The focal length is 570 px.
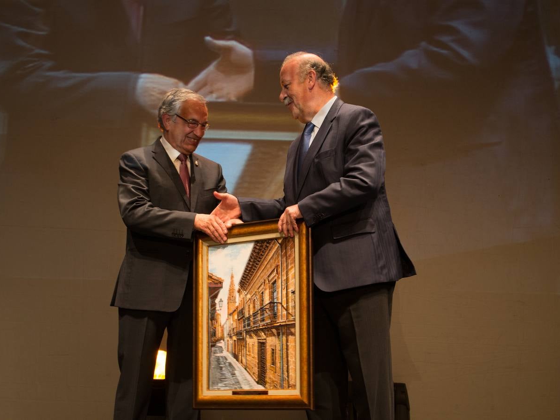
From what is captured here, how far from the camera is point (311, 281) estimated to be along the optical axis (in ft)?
7.01

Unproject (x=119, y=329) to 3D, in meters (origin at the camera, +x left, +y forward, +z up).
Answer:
(0.69, 2.43, -0.51)

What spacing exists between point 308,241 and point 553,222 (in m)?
2.11

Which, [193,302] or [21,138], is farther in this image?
[21,138]

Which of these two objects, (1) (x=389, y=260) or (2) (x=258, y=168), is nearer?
(1) (x=389, y=260)

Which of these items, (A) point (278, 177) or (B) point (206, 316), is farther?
(A) point (278, 177)

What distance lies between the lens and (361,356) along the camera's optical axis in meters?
2.16

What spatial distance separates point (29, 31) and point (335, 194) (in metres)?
2.58

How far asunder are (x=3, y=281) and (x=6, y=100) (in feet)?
3.74

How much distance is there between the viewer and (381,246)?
2.19 m

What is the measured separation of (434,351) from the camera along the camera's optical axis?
3.47 metres

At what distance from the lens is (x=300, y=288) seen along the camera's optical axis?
214cm

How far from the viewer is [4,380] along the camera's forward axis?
11.1 feet

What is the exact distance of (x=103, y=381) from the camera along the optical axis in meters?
3.43

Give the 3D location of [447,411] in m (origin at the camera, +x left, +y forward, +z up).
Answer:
(-0.99, 3.42, -1.20)

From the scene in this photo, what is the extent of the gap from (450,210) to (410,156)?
41 cm

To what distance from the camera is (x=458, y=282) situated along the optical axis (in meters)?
3.52

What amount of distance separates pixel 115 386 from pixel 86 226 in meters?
0.99

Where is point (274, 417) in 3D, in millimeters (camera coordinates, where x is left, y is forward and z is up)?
(35, 3428, -1246)

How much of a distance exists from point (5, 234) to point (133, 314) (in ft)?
5.02

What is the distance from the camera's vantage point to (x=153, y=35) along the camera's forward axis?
11.9 feet
